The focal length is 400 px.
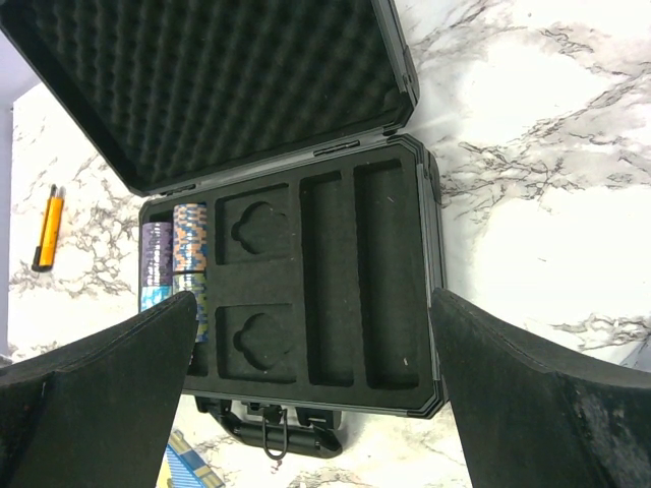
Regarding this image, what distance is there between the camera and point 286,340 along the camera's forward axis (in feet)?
1.19

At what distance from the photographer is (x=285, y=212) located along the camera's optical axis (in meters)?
0.37

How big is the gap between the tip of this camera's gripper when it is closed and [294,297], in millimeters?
191

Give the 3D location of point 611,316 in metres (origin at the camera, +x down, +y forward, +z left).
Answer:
(0.048, 0.271, -0.195)

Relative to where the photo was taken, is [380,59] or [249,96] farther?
[249,96]

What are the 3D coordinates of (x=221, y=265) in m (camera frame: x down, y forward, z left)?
(0.018, 0.385, 0.104)

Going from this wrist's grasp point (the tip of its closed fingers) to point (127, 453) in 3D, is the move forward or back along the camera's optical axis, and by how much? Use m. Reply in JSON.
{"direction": "back", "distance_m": 0.052}

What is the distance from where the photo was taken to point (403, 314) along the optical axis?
1.029 feet

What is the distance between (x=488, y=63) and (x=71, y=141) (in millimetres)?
642

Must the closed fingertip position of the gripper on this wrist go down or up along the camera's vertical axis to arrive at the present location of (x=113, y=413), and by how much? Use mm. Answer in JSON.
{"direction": "down", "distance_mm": 19}

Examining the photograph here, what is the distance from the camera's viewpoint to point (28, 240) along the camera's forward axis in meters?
0.69

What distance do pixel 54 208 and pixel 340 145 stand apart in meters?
0.54

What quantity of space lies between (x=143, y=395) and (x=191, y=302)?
0.04 meters

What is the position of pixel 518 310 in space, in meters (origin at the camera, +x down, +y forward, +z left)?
(0.048, 0.300, -0.144)

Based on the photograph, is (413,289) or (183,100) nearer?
(413,289)

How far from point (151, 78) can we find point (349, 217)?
0.763 ft

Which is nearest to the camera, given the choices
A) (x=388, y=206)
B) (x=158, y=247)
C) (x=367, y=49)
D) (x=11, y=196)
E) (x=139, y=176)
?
(x=367, y=49)

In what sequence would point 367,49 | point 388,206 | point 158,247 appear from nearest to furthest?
point 367,49, point 388,206, point 158,247

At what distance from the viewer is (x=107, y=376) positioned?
0.09 m

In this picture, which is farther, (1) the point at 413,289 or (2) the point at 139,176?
(2) the point at 139,176

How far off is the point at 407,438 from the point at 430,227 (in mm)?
181

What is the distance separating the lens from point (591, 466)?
6.2cm

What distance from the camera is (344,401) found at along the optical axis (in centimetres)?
30.7

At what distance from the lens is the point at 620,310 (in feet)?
0.88

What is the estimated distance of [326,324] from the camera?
1.118 feet

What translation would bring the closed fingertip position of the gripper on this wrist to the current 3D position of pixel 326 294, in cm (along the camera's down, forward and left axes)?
(2.1, 19.6, -0.4)

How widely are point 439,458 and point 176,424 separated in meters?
0.31
